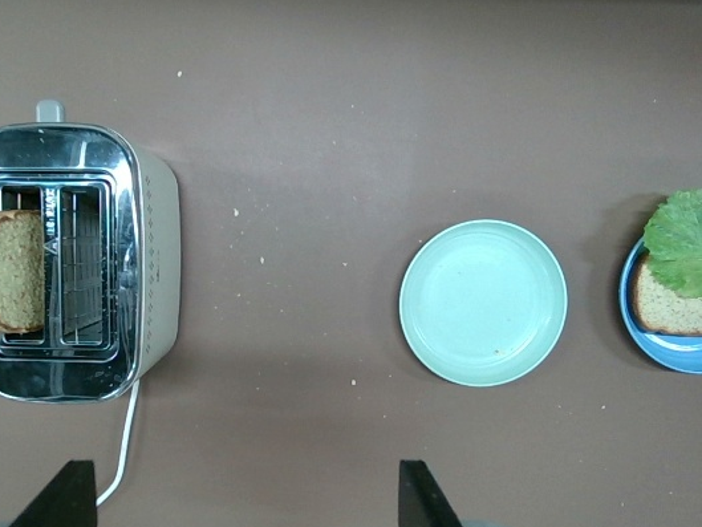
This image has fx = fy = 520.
Should an alarm that triggers when the slice at x=4, y=250 is right of the gripper in the camera view stay silent?
A: no
B: yes
B
If the gripper moved a little to the right in this view, would it get closer to the slice at x=4, y=250?
A: no
B: yes
A
Suppose I mirror this picture across its vertical axis. Would the toaster at x=105, y=197 then appear on the right or left?
A: left
B: right
B
